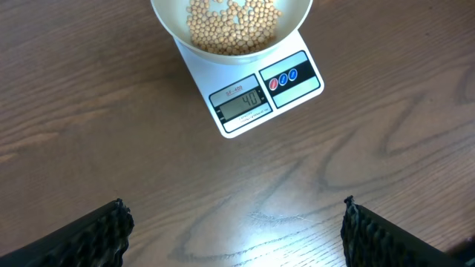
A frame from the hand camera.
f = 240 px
Are my finger tips less than 60 cm off from the grey display at column 239, row 103? Return a boolean. Answer: true
